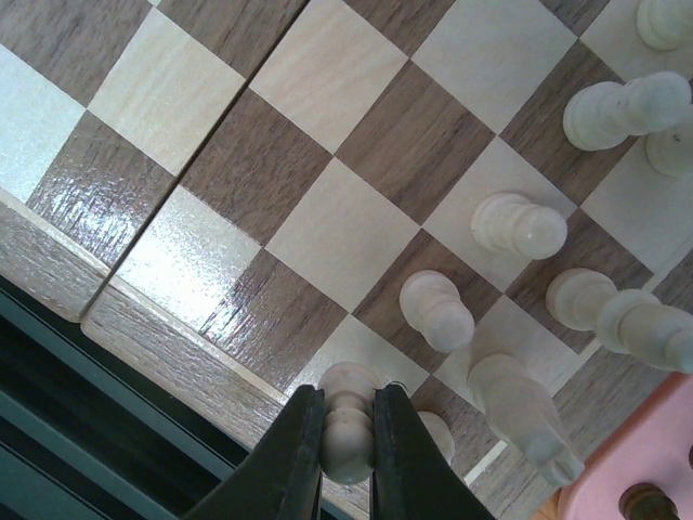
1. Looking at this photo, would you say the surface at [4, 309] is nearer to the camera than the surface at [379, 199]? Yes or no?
no
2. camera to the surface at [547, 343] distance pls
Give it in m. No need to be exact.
0.12 m
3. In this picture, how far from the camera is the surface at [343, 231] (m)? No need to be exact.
0.11 m
